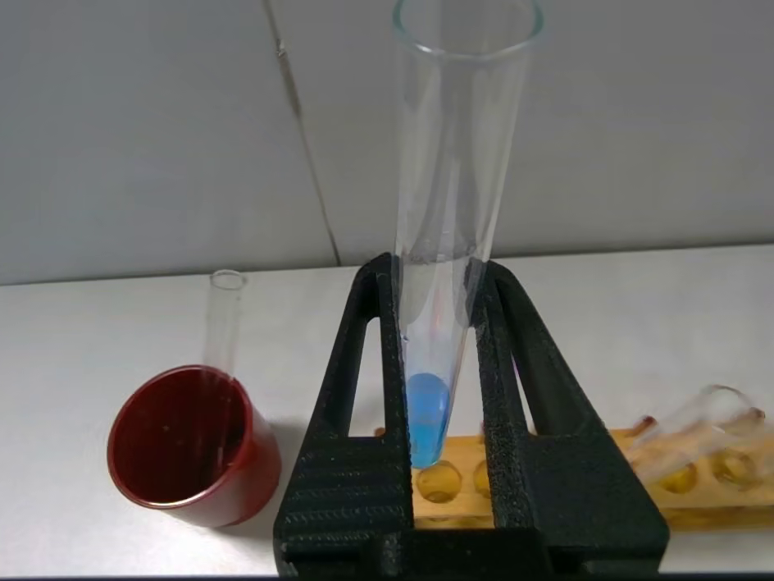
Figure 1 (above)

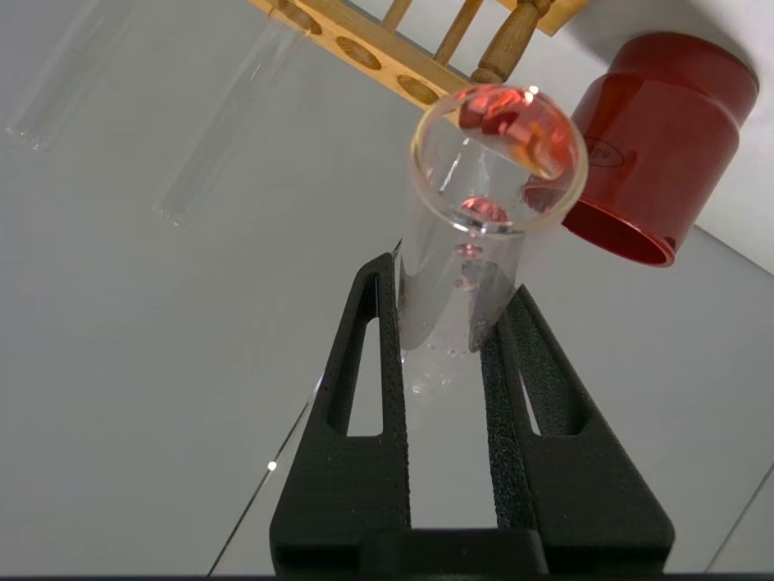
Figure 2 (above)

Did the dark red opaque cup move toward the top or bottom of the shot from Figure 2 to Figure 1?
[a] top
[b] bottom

b

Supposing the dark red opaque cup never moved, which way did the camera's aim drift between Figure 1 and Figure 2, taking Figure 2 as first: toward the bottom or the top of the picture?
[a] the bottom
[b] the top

b

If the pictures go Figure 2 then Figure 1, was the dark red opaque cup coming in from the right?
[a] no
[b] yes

b

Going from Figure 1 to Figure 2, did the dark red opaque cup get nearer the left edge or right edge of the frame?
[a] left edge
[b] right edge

b

